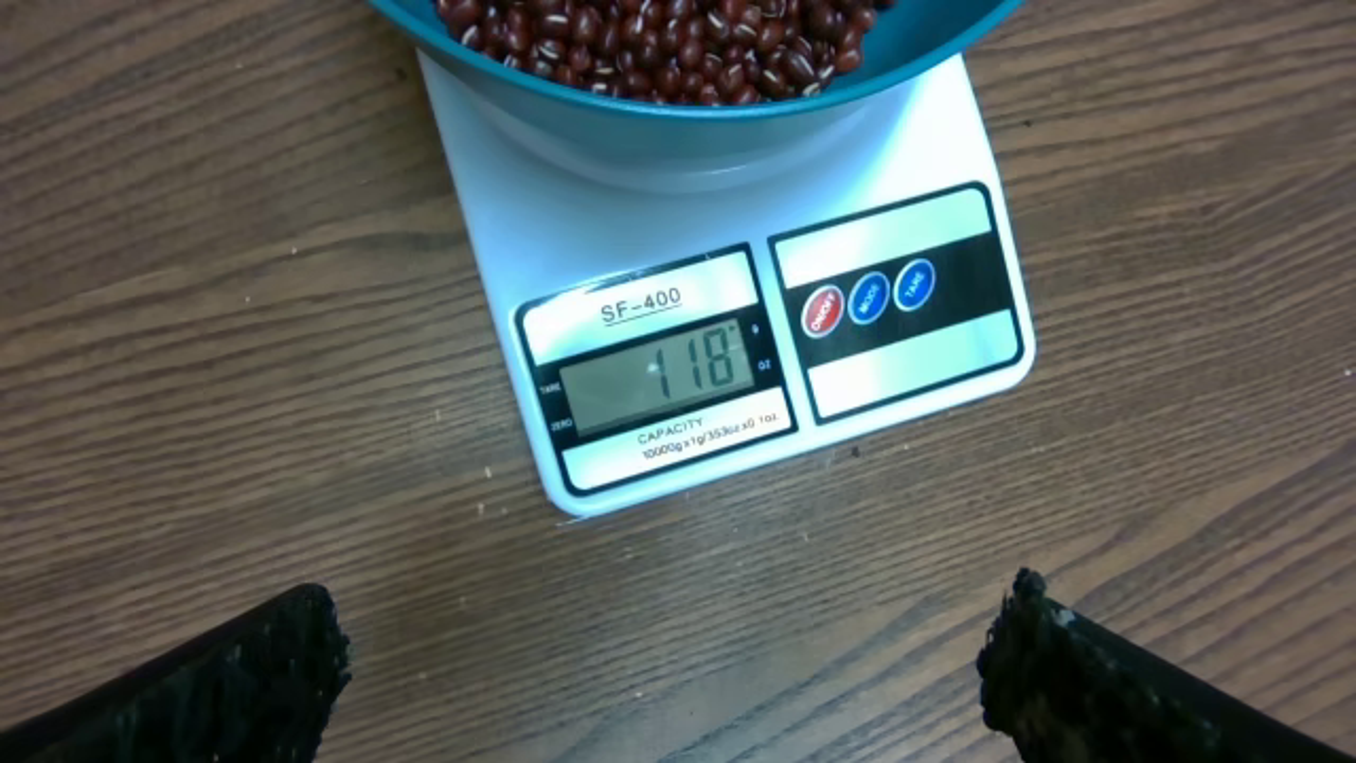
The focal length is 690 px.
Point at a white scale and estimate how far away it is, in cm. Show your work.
Location: (755, 310)
Edge pixels: (488, 294), (989, 152)
Size in pixels = sqrt((989 - 488)**2 + (294 - 152)**2) = 521 px
Actual size ~ 15.1 cm
Distance from the camera = focal length * actual size / size in pixels = 690 * 15.1 / 521 = 20.0 cm
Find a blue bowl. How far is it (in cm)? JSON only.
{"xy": [585, 113], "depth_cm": 11.5}
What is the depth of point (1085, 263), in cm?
22.6
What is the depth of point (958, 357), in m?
0.204
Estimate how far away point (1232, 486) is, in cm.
22.7
